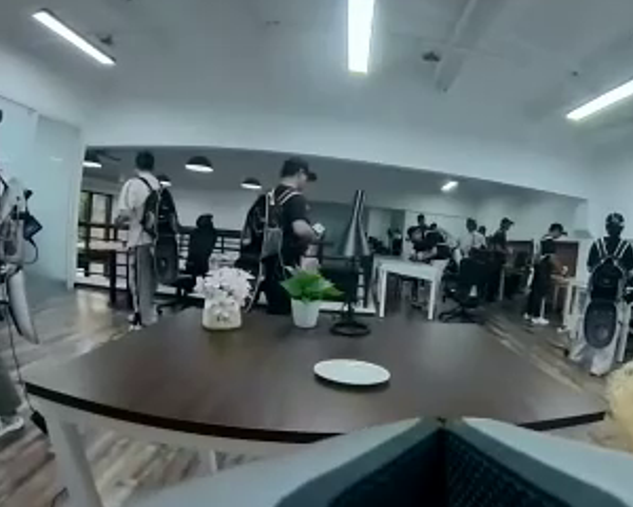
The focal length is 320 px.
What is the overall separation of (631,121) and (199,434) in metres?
5.128

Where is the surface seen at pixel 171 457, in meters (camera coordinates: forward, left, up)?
(1.432, 0.754, -0.941)

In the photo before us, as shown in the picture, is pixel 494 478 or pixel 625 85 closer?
pixel 494 478

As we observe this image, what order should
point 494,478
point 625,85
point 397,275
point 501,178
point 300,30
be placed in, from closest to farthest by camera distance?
point 494,478 → point 625,85 → point 300,30 → point 501,178 → point 397,275

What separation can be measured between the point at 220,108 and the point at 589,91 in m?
4.904

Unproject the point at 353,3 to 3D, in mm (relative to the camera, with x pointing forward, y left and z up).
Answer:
(2077, -141, 1859)

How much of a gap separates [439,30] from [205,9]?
269.4 cm

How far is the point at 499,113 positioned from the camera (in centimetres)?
388.7

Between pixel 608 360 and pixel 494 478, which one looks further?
pixel 608 360

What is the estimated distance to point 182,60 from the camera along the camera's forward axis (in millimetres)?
4332

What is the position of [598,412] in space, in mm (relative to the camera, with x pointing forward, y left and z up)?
(432, -546, -340)

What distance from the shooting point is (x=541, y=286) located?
395.2cm

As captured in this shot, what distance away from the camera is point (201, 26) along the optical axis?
3.713 m

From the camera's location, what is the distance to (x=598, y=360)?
6.743 feet

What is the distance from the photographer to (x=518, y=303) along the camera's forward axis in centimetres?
442.8

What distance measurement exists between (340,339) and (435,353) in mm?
307

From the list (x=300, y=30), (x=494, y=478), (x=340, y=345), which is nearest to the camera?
(x=494, y=478)

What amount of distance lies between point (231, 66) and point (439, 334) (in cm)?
460.3

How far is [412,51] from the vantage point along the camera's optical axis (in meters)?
3.400

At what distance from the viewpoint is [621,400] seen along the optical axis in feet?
0.312

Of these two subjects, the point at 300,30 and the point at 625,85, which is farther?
the point at 300,30

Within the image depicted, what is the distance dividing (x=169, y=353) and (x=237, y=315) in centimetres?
29.6

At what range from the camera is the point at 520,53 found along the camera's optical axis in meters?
2.751
